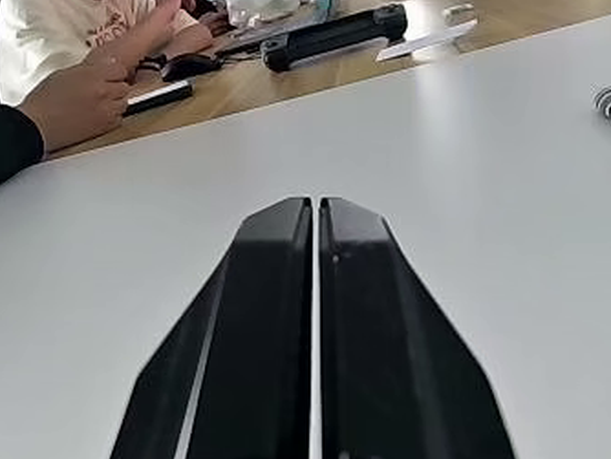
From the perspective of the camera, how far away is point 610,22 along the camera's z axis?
18.36 inches

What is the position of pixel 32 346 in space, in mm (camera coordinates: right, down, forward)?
(-130, 55, 277)

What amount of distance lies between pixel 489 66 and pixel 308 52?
0.36m

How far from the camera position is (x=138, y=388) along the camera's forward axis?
0.06m

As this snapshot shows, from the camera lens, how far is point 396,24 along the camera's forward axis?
0.74m

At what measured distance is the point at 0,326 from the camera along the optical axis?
1.002ft

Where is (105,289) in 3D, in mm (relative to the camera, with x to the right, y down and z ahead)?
(-107, 32, 307)

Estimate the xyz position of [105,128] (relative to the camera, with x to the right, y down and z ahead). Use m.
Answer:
(-0.252, -0.128, 0.703)

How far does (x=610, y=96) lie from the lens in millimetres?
308

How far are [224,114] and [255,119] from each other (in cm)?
8.1

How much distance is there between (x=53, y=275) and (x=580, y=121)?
326 millimetres

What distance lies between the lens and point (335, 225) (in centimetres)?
8.0

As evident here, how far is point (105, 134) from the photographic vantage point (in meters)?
0.70

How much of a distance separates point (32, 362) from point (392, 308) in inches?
9.60

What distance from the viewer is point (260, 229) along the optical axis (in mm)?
79

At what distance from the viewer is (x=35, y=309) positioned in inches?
12.27

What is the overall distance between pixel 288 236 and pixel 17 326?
0.27 metres
